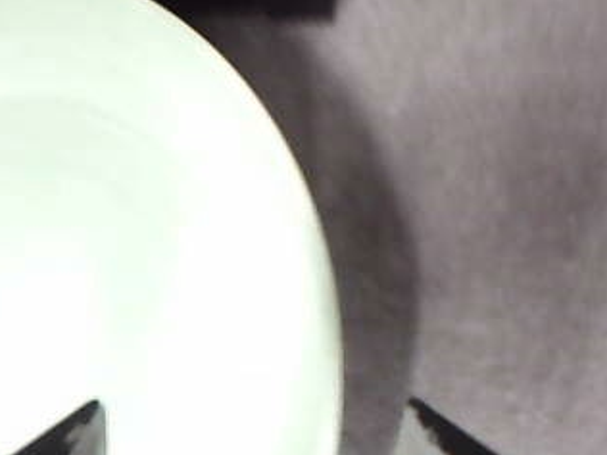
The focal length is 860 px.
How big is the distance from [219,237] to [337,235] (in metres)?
0.03

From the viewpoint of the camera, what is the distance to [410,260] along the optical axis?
0.20 m

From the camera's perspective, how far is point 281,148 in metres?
0.19

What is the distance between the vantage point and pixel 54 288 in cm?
23.1

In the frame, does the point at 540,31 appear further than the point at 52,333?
No

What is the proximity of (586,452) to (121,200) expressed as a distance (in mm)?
128

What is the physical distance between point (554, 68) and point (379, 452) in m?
0.09

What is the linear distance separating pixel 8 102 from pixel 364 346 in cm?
12.5

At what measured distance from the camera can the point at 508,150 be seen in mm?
196

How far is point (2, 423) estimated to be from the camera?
23.0cm

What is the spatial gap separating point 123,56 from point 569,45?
112 mm

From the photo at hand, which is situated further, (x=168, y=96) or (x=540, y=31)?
(x=168, y=96)

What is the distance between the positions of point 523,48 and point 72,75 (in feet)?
0.39

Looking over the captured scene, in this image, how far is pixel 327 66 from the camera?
0.21 m

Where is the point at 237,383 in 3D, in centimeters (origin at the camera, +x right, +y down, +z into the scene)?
(-1.6, 3.8, 20.9)

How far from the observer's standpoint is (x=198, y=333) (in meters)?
0.21

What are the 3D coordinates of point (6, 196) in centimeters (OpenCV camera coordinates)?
(-8.4, -0.9, 24.1)

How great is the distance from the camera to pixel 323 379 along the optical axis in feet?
0.64

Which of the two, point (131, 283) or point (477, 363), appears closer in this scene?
point (477, 363)

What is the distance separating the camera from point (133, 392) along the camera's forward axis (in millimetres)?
218

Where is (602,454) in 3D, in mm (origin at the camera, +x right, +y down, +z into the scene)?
(61, 47, 181)
